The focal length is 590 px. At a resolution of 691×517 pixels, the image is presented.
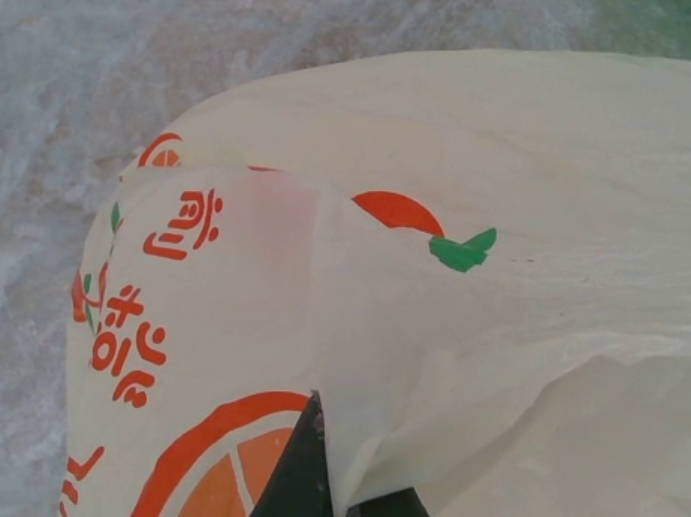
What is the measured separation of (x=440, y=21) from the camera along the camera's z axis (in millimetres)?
352

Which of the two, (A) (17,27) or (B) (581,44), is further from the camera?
(A) (17,27)

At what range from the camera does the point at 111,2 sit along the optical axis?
0.38 metres

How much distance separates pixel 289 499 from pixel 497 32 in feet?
1.12

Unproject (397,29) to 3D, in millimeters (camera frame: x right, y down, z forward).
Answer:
(32, -142, 355)

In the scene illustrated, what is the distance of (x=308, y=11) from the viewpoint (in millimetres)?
363

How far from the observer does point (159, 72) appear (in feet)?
1.21

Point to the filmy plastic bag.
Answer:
(555, 248)

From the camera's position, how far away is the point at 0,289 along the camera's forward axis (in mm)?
364

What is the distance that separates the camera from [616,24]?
33.9 centimetres

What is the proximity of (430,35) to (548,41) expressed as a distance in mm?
70

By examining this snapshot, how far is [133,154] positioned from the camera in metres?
0.36

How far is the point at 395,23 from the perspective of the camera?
14.00 inches

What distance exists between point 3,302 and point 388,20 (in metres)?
0.30

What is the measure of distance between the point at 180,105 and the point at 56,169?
0.300 feet

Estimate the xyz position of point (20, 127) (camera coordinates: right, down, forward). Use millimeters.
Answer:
(-217, -87, 377)
